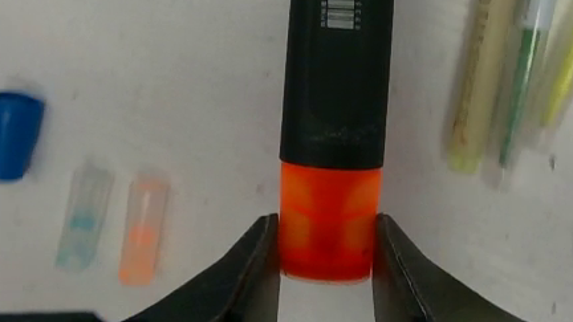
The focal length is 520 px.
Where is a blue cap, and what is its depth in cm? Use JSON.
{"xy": [15, 113], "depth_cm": 18.0}
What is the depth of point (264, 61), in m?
0.18
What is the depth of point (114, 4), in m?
0.18
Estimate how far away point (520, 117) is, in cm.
16.6
